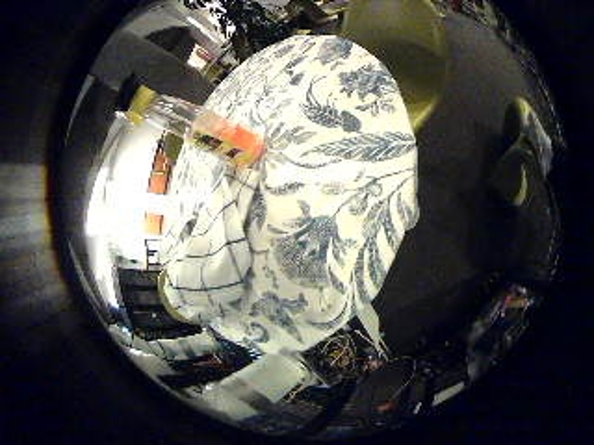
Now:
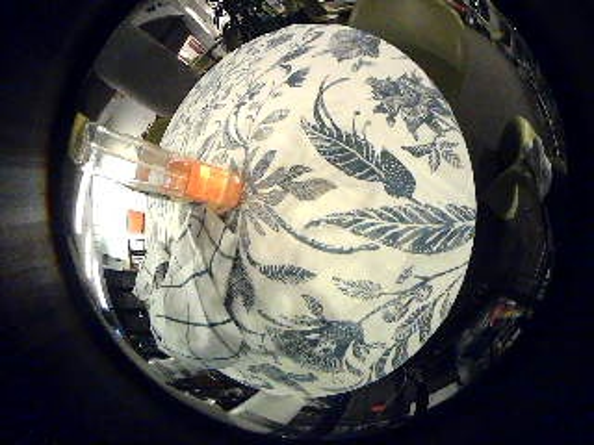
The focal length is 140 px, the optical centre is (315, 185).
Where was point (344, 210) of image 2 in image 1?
[321, 144]
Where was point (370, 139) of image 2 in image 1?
[336, 107]
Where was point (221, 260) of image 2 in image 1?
[246, 191]
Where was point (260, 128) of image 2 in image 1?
[274, 112]
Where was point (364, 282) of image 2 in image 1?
[334, 183]
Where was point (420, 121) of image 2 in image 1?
[367, 92]
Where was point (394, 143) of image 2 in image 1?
[350, 106]
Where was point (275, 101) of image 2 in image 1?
[283, 95]
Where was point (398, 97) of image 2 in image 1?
[355, 81]
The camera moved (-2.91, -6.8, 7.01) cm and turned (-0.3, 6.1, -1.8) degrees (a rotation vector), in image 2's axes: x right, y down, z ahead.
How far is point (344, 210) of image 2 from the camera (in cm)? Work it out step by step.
In image 1: (321, 144)
Lens distortion: small
With the camera's turn undone = (321, 144) rotated by (0.3, -6.1, 1.8) degrees = (307, 143)
Disparity in y = 143 − 210 = -67 px
Pixels from centre = 143 − 185 = -42 px
Depth = (focal length × move down − pixels from centre × move ahead) ÷ disparity = (140 × (-6.8) − (-42) × 7.01) ÷ (-67) = (-952 − (-294.42)) ÷ (-67) = -657.58 ÷ (-67) = 9.8 cm
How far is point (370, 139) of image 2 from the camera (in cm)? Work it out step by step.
In image 1: (336, 107)
Lens distortion: too large to triangulate
Depth by eye ≈ 10.0 cm
